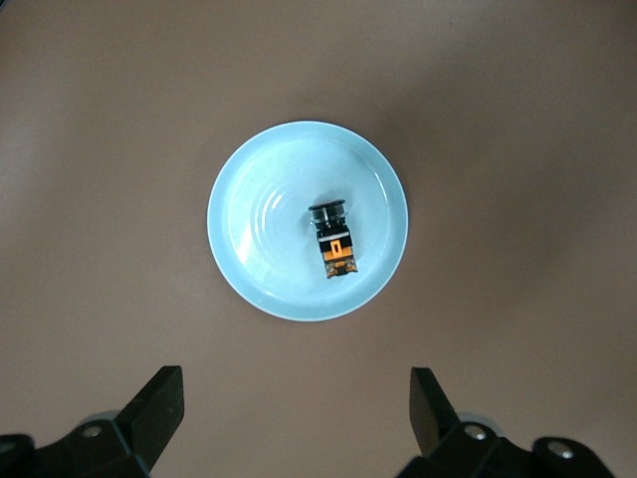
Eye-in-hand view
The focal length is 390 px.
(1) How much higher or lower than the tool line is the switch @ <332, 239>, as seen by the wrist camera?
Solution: Up by 50 mm.
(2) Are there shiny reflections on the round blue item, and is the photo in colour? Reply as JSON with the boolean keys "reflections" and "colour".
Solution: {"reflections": true, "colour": true}
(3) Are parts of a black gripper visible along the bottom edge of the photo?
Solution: Yes, on both sides.
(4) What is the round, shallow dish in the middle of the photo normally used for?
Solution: Serving or holding food.
